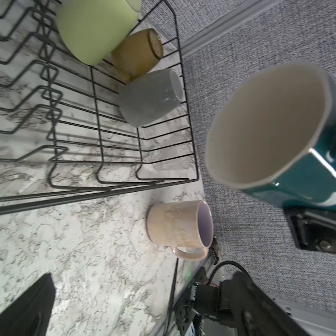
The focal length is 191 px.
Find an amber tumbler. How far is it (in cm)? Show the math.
Position in the image: (137, 53)
Endpoints: (113, 66), (161, 41)
Span in pixels = √((161 - 113)² + (66 - 41)²) = 54 px
True span ≈ 9.6 cm
Depth = focal length · true span / span in pixels = 191 · 9.6 / 54 = 34.0 cm
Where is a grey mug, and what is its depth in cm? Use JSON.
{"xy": [151, 98], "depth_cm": 32.9}
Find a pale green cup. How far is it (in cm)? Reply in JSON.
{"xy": [93, 29], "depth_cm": 25.5}
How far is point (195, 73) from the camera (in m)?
0.773
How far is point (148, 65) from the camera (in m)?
0.351
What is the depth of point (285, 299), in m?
0.667
